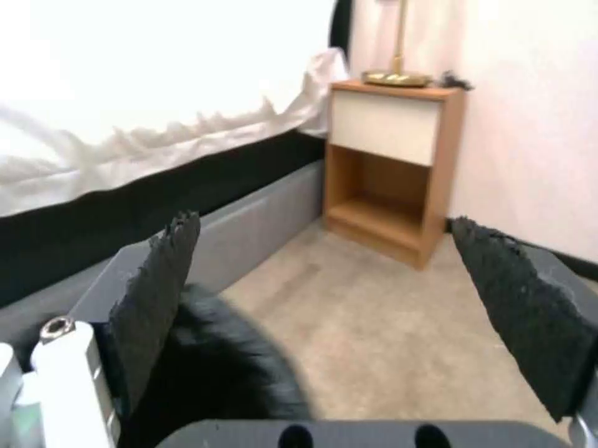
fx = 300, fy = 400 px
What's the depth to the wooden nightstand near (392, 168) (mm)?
1304 millimeters
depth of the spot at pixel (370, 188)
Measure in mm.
1390 millimeters
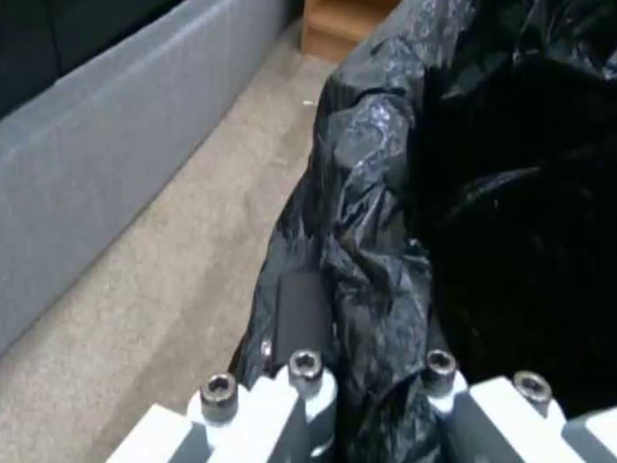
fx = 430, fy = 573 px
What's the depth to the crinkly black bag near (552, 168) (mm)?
199 millimeters
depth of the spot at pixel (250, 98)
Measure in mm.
938 millimeters
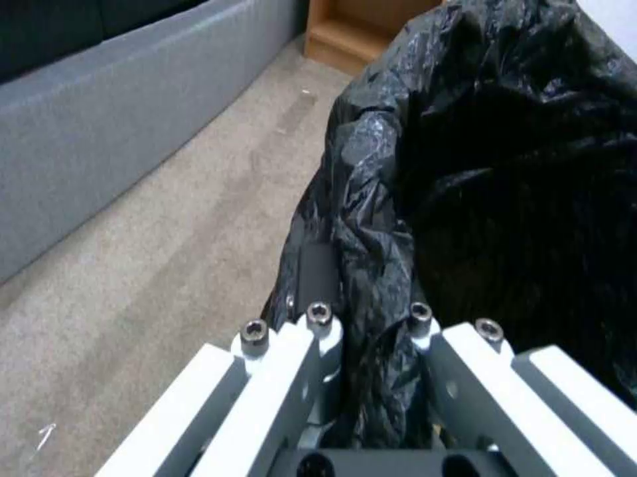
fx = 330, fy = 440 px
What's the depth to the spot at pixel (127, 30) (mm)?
518 millimeters
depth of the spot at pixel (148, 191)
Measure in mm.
592 millimeters
